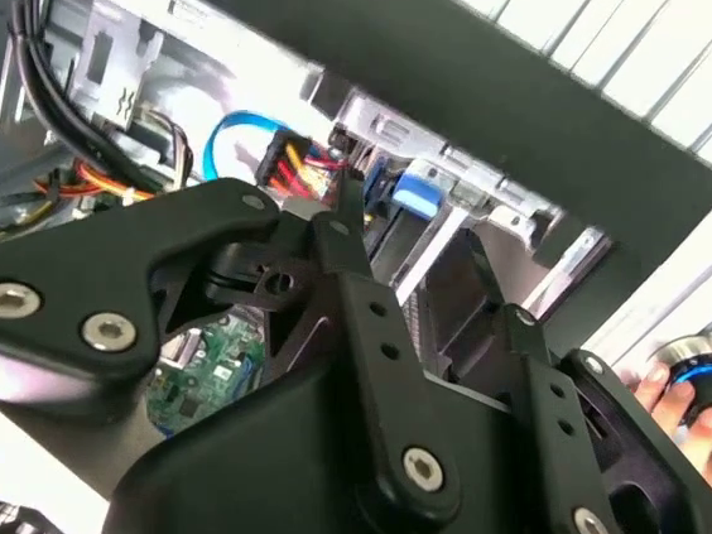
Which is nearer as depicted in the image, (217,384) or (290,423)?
(290,423)

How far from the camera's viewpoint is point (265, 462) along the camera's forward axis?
0.208 ft

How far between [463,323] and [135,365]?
8.4 centimetres

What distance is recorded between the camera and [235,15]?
0.465 ft

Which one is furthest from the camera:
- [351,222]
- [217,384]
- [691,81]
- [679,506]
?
[217,384]

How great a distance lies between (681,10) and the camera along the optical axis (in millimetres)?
283

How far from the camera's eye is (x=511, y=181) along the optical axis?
0.531 ft

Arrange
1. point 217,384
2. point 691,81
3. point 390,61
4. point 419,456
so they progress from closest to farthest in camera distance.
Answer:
point 419,456
point 390,61
point 691,81
point 217,384

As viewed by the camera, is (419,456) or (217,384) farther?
(217,384)

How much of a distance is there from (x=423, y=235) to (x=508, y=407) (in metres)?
0.105

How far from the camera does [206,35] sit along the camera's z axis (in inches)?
5.82

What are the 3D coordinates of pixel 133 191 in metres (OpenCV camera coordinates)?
(-0.111, -0.038, 0.250)

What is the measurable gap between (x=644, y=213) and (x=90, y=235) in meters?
0.158

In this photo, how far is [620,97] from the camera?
30.8 cm

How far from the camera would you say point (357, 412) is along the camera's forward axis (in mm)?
71

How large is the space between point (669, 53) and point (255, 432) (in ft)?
1.121

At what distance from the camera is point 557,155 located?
153 mm

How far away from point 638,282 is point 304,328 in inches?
5.13

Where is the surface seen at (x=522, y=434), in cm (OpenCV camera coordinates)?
(2.9, 2.9, 8.5)

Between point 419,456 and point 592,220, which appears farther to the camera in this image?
point 592,220

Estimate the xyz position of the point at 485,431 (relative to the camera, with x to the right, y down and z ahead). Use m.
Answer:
(0.022, 0.028, 0.085)

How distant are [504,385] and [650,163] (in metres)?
0.098

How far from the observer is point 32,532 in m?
0.348
